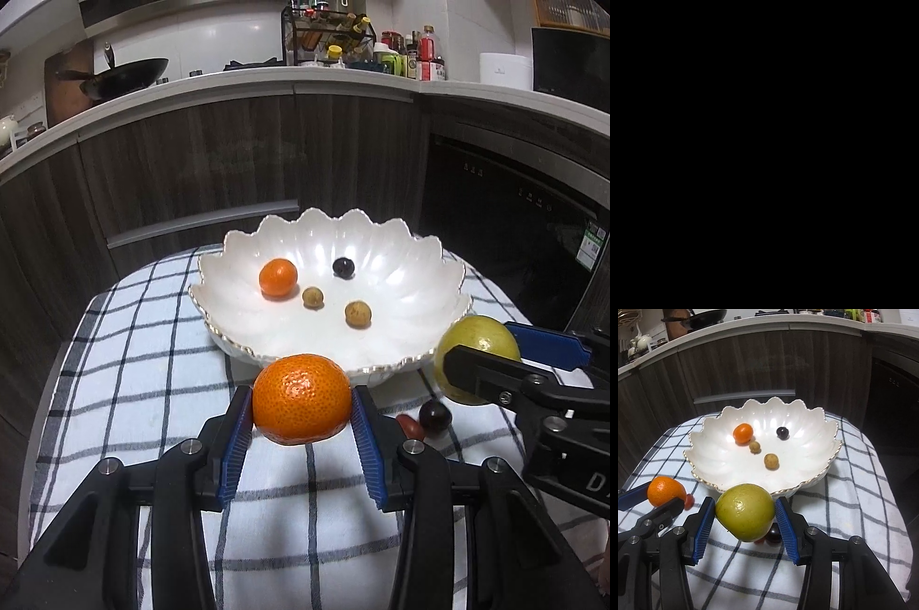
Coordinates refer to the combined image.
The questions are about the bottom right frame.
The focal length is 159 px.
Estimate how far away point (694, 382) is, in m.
0.783
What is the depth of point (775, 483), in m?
0.256
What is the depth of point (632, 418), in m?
0.806
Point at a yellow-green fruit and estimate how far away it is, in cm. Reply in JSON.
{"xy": [745, 515], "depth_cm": 10.1}
